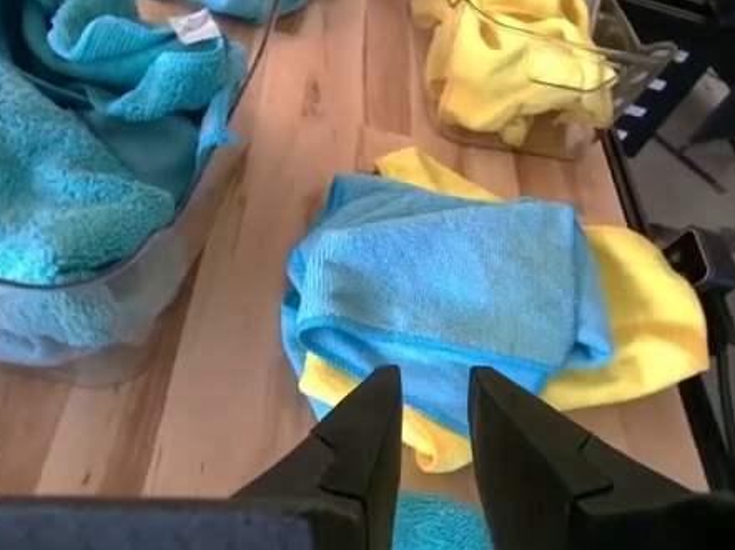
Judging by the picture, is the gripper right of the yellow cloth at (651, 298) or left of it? Left.
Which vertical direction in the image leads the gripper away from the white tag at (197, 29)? Down.
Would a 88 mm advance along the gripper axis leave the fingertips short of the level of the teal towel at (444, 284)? Yes.
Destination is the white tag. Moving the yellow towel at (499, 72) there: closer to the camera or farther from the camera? Closer.
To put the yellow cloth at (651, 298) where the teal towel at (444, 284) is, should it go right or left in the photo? Left.
